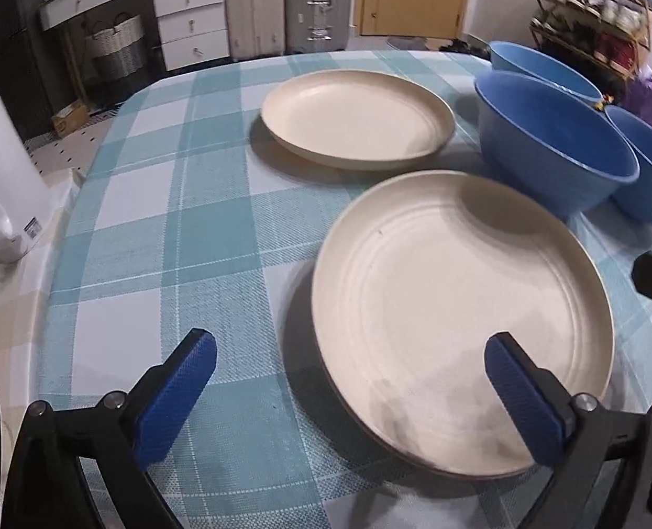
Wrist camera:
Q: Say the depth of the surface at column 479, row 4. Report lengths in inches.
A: 76.3
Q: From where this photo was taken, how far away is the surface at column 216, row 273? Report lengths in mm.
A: 240
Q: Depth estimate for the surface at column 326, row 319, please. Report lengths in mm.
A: 189
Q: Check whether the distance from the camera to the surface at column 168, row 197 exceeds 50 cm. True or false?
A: False
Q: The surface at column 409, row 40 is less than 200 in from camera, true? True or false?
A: True
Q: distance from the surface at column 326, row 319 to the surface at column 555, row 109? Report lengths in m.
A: 0.368
